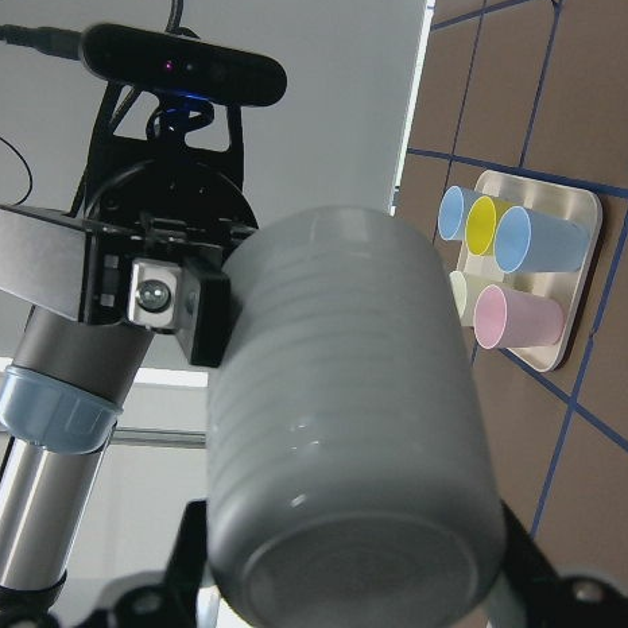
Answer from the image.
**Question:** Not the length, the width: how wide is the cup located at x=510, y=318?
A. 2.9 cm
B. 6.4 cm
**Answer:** B

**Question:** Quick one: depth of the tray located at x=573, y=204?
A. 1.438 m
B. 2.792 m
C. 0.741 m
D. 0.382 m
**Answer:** C

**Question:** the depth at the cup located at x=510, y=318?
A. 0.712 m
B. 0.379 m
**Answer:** A

